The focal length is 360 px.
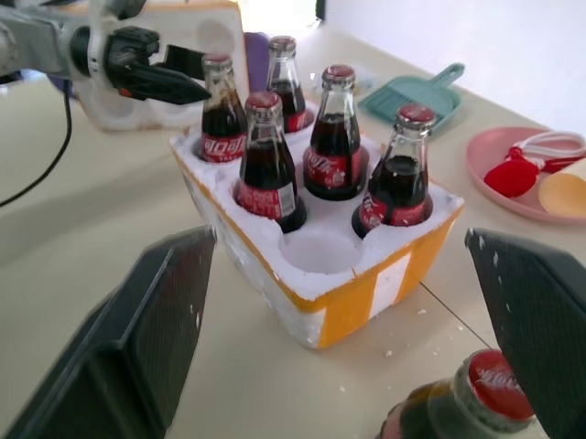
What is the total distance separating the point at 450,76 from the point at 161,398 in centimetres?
72.6

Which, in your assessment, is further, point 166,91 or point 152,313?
point 166,91

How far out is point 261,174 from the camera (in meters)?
0.296

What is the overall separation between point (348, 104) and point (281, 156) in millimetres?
79

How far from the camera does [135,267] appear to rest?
72 millimetres

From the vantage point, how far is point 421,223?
0.968 feet

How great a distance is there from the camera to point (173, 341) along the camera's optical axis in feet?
0.233

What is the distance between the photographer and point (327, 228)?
338mm

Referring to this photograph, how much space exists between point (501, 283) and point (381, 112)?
22.23 inches

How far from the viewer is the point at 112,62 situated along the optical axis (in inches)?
13.01

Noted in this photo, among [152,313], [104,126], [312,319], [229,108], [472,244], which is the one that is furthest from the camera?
[104,126]

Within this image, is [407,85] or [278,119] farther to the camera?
[407,85]

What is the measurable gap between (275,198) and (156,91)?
6.09 inches

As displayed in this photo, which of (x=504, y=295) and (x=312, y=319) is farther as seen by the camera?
(x=312, y=319)

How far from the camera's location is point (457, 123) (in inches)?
23.43

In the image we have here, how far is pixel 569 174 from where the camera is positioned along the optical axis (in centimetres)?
43.5

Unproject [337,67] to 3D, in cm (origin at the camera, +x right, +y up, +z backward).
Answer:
(4.2, 13.0, -30.7)

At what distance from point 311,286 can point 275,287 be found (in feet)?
0.140

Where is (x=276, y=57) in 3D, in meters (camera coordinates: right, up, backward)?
(-0.013, 0.164, -0.363)

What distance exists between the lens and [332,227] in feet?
1.110

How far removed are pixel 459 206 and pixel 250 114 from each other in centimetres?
19.0

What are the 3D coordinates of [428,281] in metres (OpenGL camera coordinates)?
(0.147, -0.065, -0.379)

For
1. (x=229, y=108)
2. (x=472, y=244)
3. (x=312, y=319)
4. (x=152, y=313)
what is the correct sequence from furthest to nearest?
(x=229, y=108)
(x=312, y=319)
(x=472, y=244)
(x=152, y=313)
